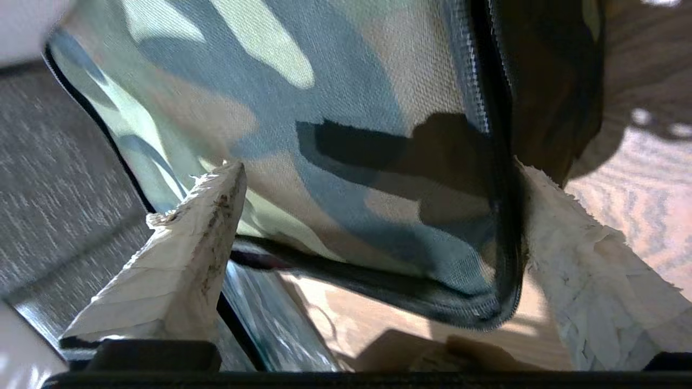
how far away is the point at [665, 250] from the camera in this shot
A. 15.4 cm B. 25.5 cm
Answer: B
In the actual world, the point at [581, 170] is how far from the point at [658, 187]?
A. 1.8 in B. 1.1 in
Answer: A
